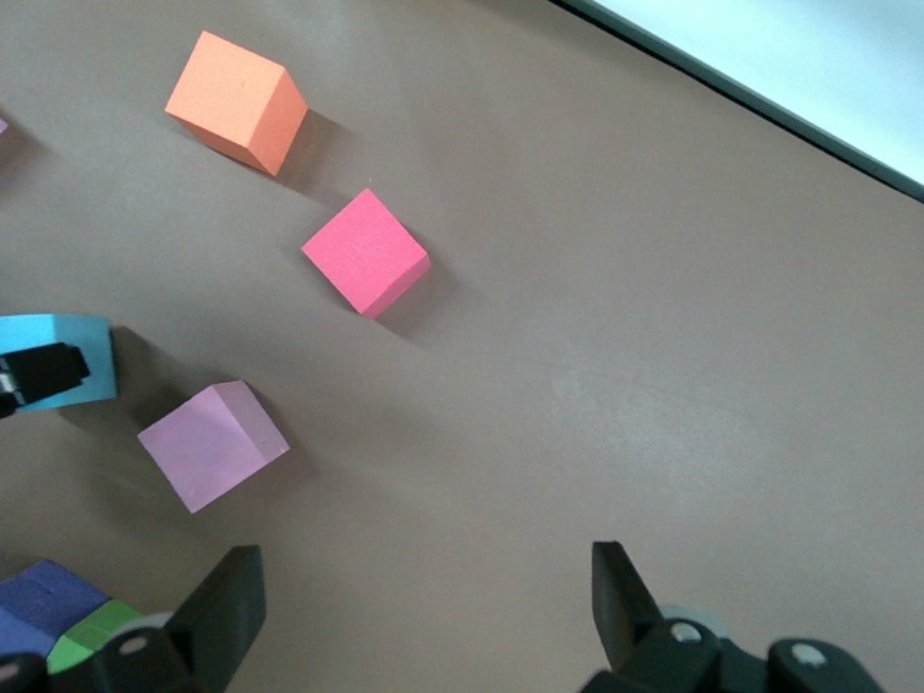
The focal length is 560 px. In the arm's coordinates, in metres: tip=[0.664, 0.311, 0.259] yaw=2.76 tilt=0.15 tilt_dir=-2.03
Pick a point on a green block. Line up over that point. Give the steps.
Green block: pixel (91, 634)
Spot straight below the gripper: (444, 437)
Error right in the image ≈ -0.238 m
Error up in the image ≈ -0.124 m
Image right, in the arm's axes = (cos(yaw), sin(yaw)) = (cos(2.76), sin(2.76)) = (-0.928, 0.372)
Image up, in the arm's axes = (-sin(yaw), cos(yaw)) = (-0.372, -0.928)
Move = error right × image right + error up × image up = -0.238 × (-0.928, 0.372) + (-0.124) × (-0.372, -0.928) = (0.267, 0.027) m
Goal = tip + move = (0.664, 0.311) + (0.267, 0.027) = (0.931, 0.338) m
Length of the move = √(0.267² + 0.027²) = 0.268 m
Lined up to begin with (within 0.02 m)? 0.268 ≥ 0.02, so no
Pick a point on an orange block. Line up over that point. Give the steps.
Orange block: pixel (236, 97)
Spot straight below the gripper: (444, 437)
Error right in the image ≈ -0.134 m
Error up in the image ≈ 0.232 m
Image right, in the arm's axes = (cos(yaw), sin(yaw)) = (cos(2.76), sin(2.76)) = (-0.928, 0.372)
Image up, in the arm's axes = (-sin(yaw), cos(yaw)) = (-0.372, -0.928)
Move = error right × image right + error up × image up = -0.134 × (-0.928, 0.372) + 0.232 × (-0.372, -0.928) = (0.038, -0.265) m
Goal = tip + move = (0.664, 0.311) + (0.038, -0.265) = (0.702, 0.046) m
Length of the move = √(0.038² + (-0.265)²) = 0.268 m
Lined up to begin with (within 0.02 m)? 0.268 ≥ 0.02, so no
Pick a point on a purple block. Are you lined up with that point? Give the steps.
Purple block: pixel (220, 439)
Spot straight below the gripper: (444, 437)
Error right in the image ≈ -0.144 m
Error up in the image ≈ 0.008 m
Image right, in the arm's axes = (cos(yaw), sin(yaw)) = (cos(2.76), sin(2.76)) = (-0.928, 0.372)
Image up, in the arm's axes = (-sin(yaw), cos(yaw)) = (-0.372, -0.928)
Move = error right × image right + error up × image up = -0.144 × (-0.928, 0.372) + 0.008 × (-0.372, -0.928) = (0.131, -0.061) m
Goal = tip + move = (0.664, 0.311) + (0.131, -0.061) = (0.795, 0.250) m
Length of the move = √(0.131² + (-0.061)²) = 0.145 m
Lined up (within 0.02 m)? 0.145 ≥ 0.02, so no
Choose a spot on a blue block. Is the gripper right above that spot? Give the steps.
Blue block: pixel (20, 331)
Spot straight below the gripper: (444, 437)
Error right in the image ≈ -0.271 m
Error up in the image ≈ 0.079 m
Image right, in the arm's axes = (cos(yaw), sin(yaw)) = (cos(2.76), sin(2.76)) = (-0.928, 0.372)
Image up, in the arm's axes = (-sin(yaw), cos(yaw)) = (-0.372, -0.928)
Move = error right × image right + error up × image up = -0.271 × (-0.928, 0.372) + 0.079 × (-0.372, -0.928) = (0.222, -0.174) m
Goal = tip + move = (0.664, 0.311) + (0.222, -0.174) = (0.886, 0.137) m
Length of the move = √(0.222² + (-0.174)²) = 0.282 m
Lined up (within 0.02 m)? 0.282 ≥ 0.02, so no
